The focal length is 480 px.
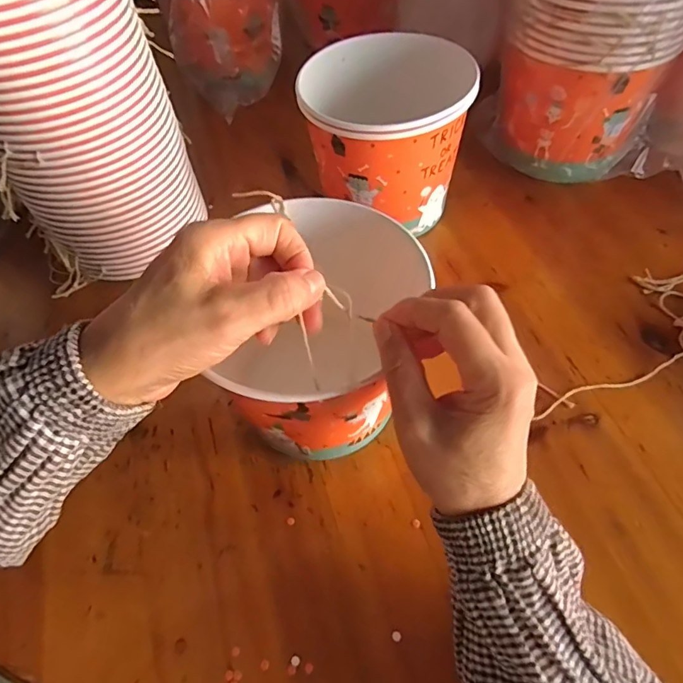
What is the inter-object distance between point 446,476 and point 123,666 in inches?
9.85

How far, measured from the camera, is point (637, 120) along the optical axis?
19.18 inches

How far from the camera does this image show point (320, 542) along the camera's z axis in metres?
0.344

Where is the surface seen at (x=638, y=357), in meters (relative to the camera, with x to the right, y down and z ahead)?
(0.251, 0.013, 0.412)

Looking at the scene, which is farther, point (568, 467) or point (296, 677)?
point (568, 467)

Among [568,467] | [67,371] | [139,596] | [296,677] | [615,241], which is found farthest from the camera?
[615,241]

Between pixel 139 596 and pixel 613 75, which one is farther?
pixel 613 75

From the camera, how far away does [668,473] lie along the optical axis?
1.167 feet

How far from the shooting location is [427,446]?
22.6cm

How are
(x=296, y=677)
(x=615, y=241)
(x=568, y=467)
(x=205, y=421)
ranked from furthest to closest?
1. (x=615, y=241)
2. (x=205, y=421)
3. (x=568, y=467)
4. (x=296, y=677)

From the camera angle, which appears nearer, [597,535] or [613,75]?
[597,535]

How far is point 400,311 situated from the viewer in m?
0.240

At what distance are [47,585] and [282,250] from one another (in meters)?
0.292

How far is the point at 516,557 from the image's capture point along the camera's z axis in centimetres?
22.6

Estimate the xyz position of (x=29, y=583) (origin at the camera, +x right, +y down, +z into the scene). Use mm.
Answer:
(-216, 168, 335)

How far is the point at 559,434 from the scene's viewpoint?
0.378 metres

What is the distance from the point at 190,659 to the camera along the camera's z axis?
30.9 centimetres

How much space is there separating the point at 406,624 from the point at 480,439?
16.8 centimetres

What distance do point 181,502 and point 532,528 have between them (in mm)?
254

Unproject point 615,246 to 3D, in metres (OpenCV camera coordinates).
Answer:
(0.276, -0.096, 0.488)

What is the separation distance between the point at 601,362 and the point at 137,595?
401 mm

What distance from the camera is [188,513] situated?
1.189 ft

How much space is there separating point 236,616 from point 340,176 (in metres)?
0.368
